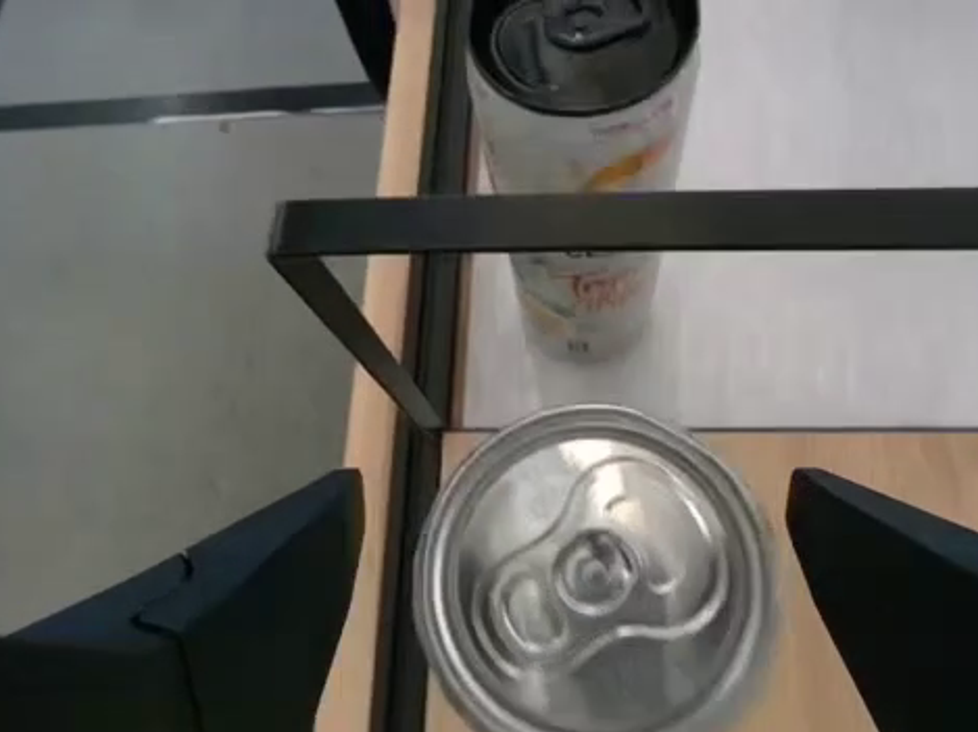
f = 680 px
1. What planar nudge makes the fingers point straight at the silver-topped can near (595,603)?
Correction is 0.2 centimeters to the right and 1.2 centimeters down.
